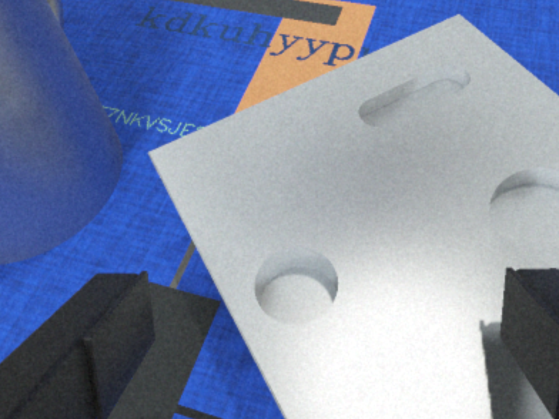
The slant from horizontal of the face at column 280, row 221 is 0 degrees.
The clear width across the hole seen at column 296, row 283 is 0.8 in.
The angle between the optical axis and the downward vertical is 33 degrees.
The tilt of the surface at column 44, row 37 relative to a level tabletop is 89 degrees.
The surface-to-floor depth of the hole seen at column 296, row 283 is 0.5 in.
